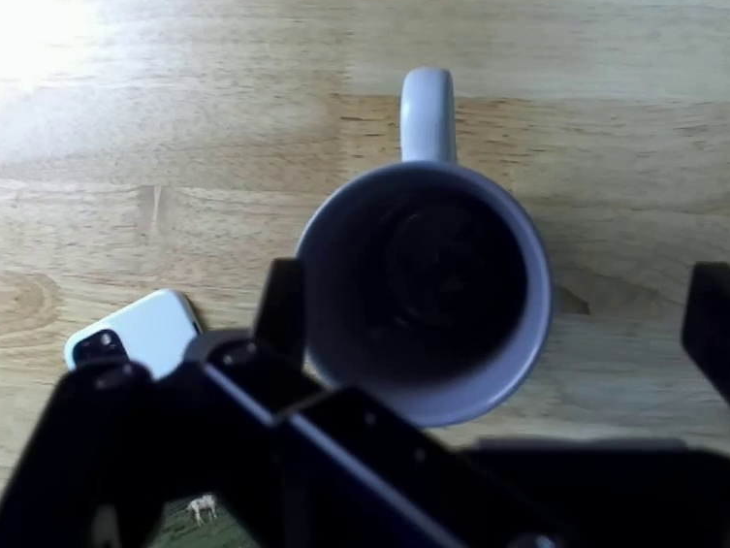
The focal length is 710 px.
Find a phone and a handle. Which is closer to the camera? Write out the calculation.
Phone: pixel (144, 336), depth ~ 37.1 cm
Handle: pixel (428, 144), depth ~ 24.3 cm
Depths: 24.3 < 37.1
Closer to the camera: handle
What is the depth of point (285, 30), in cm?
36.6
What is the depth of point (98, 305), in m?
0.385
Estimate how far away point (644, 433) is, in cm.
33.5
